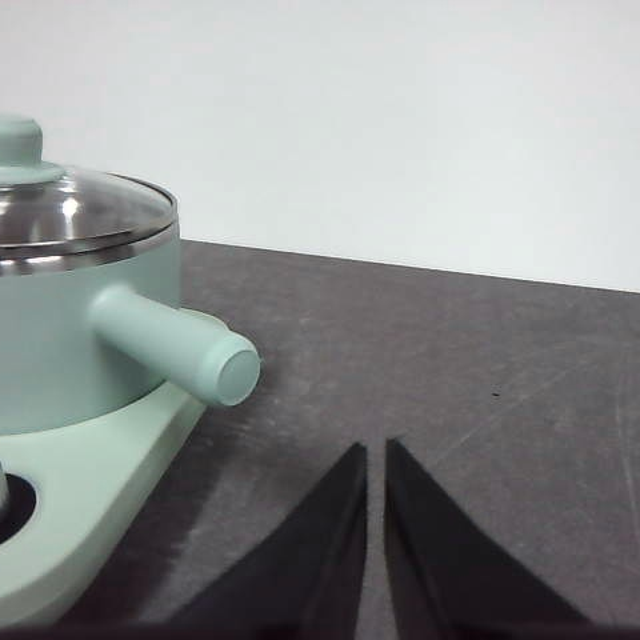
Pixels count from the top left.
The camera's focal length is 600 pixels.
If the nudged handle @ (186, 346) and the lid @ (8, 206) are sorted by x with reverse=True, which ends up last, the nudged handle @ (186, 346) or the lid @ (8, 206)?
the lid
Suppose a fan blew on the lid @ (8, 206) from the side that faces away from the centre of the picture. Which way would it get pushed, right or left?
right
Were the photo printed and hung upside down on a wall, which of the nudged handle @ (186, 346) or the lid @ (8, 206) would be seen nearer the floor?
the lid
